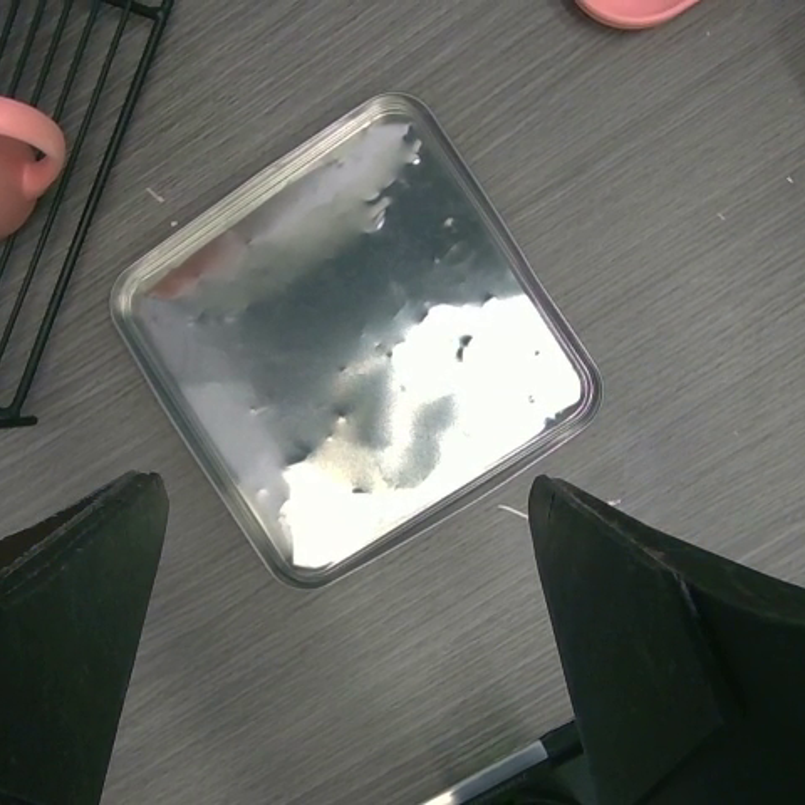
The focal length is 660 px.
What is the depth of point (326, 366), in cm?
32.6
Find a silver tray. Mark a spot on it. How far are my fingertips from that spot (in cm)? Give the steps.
Where the fingertips would meet: at (345, 487), depth: about 14.9 cm
Silver tray: at (346, 336), depth: about 32.5 cm
Ahead = object depth - fingertip depth = 32.5 - 14.9 = 17.6 cm
Right of the fingertips: about -0.4 cm
Down from the fingertips: about -5.3 cm
Distance = sqrt(ahead^2 + right^2 + down^2) = sqrt(17.6^2 + (-0.4)^2 + (-5.3)^2) = 18.4 cm
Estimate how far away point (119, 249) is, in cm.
33.4
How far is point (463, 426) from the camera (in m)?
0.321
